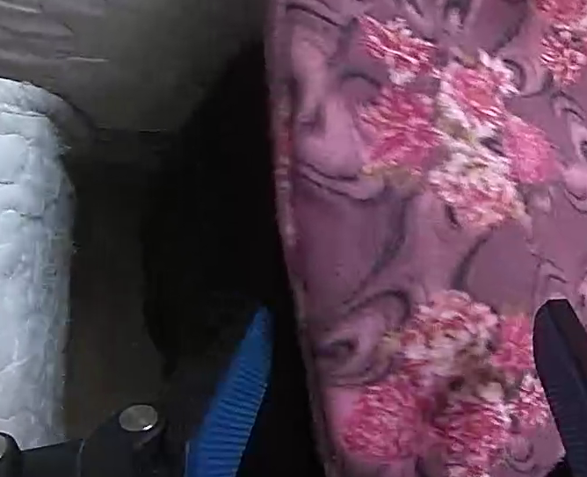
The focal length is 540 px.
Quick one: depth of the spot at (296, 167)?
a) 4.0 centimetres
b) 12.4 centimetres
c) 2.3 centimetres
d) 7.1 centimetres
b)
Let me know the depth of the spot at (533, 220).
a) 7.3 centimetres
b) 14.7 centimetres
b)
If I drew a straight line from the spot at (372, 181) to the spot at (533, 220), how long would it be?
a) 5.5 centimetres
b) 8.0 centimetres
a)
